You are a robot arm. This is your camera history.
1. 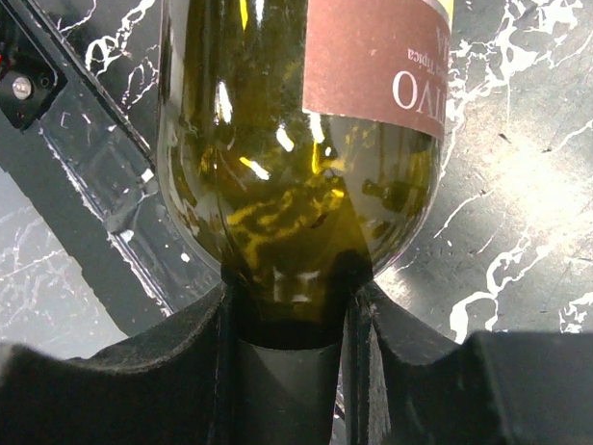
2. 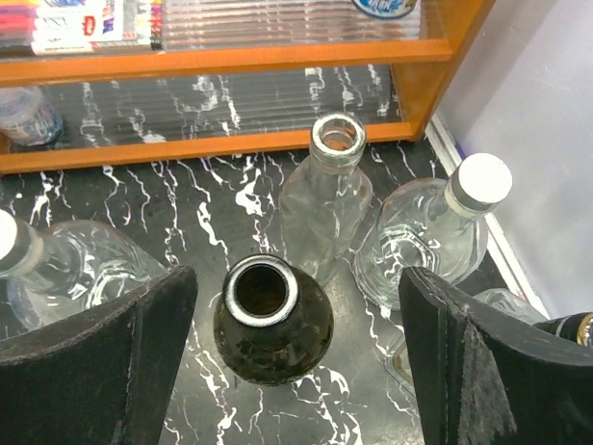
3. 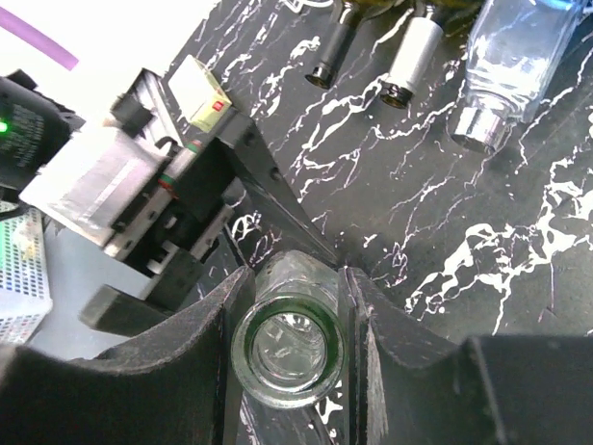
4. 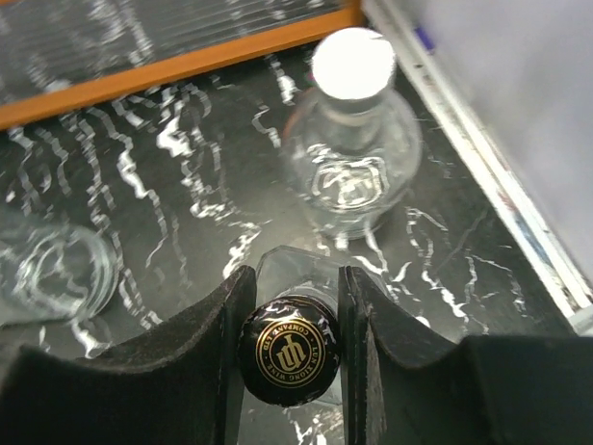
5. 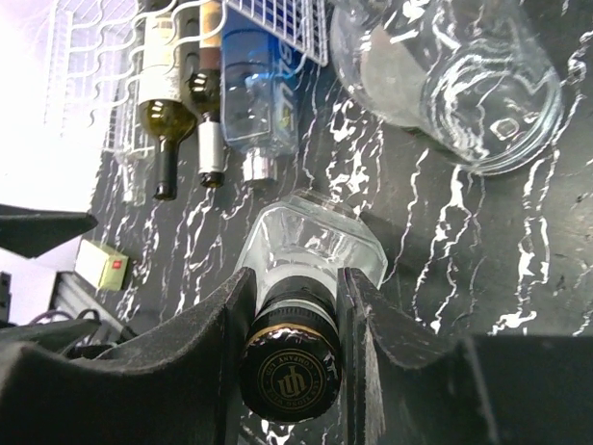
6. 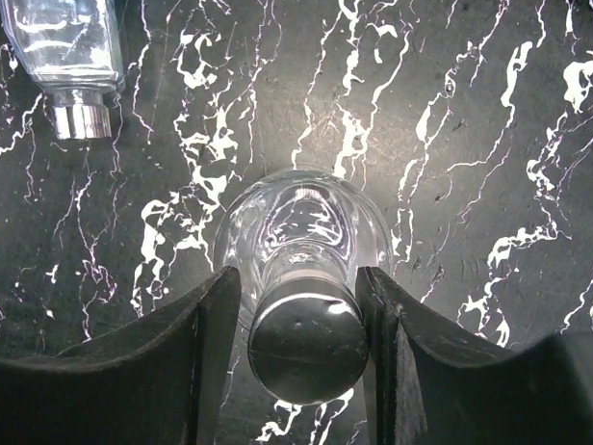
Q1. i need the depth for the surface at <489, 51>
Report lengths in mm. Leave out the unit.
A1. 320

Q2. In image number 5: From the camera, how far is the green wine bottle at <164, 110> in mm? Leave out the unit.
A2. 530

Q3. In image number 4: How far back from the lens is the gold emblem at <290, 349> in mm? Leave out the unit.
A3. 111

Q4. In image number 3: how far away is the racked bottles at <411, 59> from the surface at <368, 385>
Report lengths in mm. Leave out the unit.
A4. 314

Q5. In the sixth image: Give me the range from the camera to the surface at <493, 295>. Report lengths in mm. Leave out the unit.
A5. 350

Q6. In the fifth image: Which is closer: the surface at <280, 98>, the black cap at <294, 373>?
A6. black cap at <294, 373>

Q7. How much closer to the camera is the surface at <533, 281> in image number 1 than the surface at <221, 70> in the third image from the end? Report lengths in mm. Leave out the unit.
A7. 171

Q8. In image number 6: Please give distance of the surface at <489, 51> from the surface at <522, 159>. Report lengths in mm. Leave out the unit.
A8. 91

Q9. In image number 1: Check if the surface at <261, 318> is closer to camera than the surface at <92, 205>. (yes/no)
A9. Yes

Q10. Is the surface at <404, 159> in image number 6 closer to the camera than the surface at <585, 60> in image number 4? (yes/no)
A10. No

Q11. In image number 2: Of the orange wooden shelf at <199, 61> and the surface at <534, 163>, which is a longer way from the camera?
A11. surface at <534, 163>

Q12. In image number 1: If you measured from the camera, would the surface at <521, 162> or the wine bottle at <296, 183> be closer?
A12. wine bottle at <296, 183>

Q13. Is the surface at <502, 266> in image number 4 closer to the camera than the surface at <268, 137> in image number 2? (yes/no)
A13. Yes

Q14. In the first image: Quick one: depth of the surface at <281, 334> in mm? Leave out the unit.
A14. 102

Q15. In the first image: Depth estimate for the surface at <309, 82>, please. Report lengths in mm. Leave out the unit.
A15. 79

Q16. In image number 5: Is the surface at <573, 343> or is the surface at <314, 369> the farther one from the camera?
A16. surface at <314, 369>

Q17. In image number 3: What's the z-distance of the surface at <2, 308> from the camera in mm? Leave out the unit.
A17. 692

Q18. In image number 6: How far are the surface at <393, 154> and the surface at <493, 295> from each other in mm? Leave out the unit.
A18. 151

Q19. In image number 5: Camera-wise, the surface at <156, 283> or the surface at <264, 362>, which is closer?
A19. surface at <264, 362>

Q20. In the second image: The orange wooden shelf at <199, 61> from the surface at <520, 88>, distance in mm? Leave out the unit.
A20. 310

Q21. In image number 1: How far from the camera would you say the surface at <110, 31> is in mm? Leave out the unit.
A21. 355

